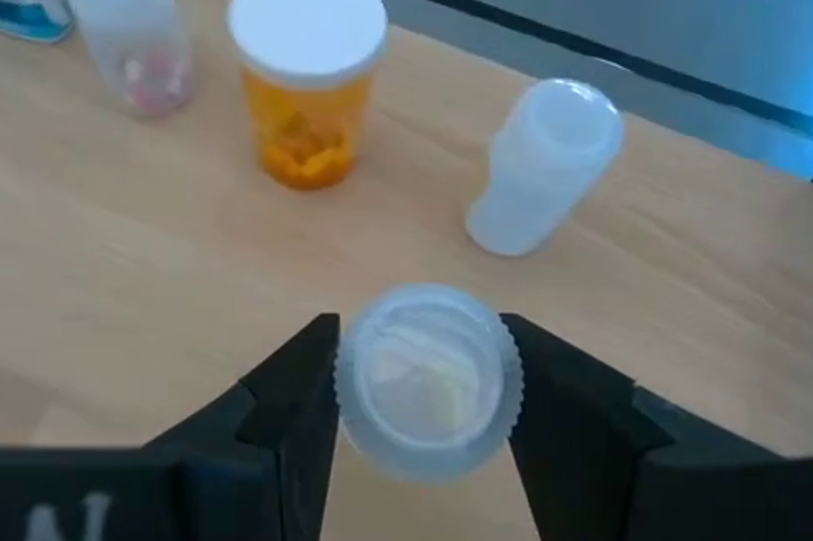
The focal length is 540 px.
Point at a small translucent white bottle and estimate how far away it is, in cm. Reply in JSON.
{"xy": [556, 143], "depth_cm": 15.4}
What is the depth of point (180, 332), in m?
0.177
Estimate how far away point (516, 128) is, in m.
0.157
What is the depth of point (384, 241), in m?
0.199
